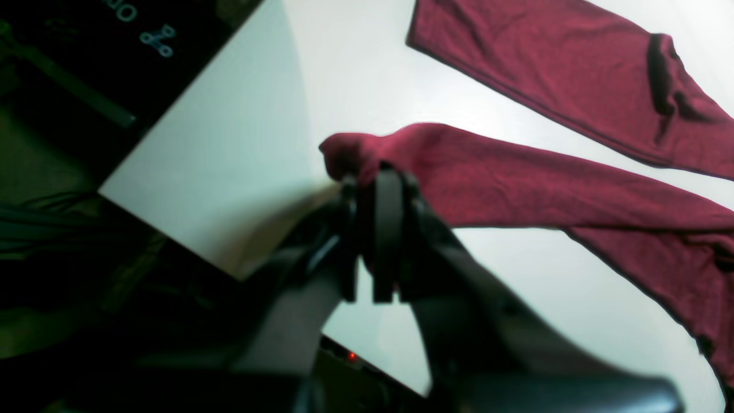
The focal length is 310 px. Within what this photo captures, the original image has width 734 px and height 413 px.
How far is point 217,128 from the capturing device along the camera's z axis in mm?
229

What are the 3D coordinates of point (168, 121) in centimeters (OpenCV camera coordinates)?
(-14.8, -6.4, 22.4)

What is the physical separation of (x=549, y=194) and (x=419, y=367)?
17.6 centimetres

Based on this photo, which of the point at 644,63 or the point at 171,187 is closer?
the point at 171,187

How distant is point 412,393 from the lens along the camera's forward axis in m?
0.22

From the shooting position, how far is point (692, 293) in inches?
10.77

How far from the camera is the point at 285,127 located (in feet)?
0.78

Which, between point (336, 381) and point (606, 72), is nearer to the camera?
point (336, 381)

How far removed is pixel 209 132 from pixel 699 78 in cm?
47.6

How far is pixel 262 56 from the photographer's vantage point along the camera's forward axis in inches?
9.57

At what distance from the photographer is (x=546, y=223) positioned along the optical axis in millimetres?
261

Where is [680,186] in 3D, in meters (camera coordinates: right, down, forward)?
(0.292, -0.022, 0.292)

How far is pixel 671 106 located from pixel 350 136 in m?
0.32

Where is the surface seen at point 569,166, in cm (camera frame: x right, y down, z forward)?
(17.1, -3.8, 27.1)

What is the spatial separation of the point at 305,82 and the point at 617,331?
327mm

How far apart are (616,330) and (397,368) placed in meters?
0.19

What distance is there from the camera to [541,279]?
9.97 inches

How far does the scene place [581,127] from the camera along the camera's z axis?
0.925 feet

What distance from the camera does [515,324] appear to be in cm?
5.8
